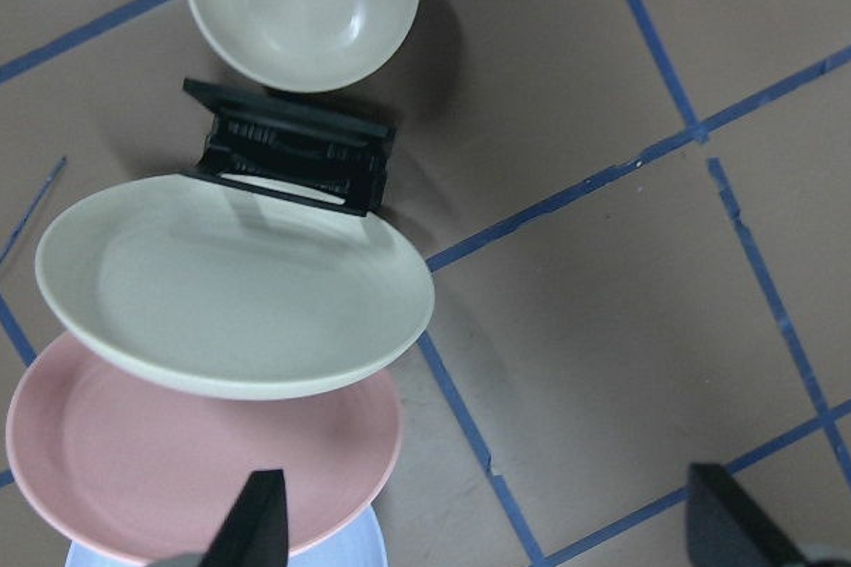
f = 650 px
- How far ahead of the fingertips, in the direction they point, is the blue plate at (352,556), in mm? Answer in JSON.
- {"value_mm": 268}
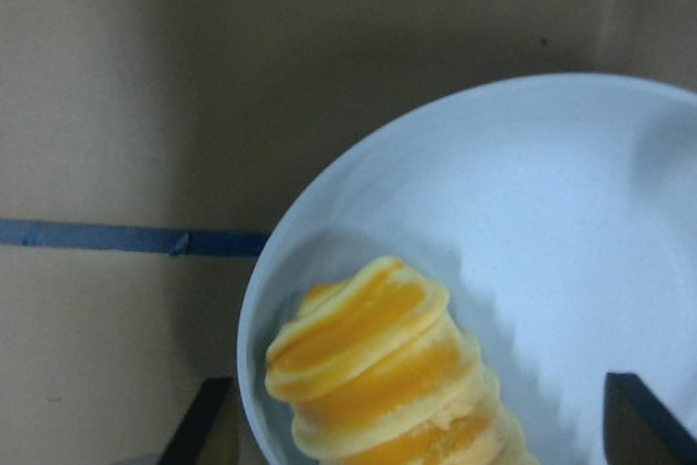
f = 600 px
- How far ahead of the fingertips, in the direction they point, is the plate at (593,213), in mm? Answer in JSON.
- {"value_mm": 50}
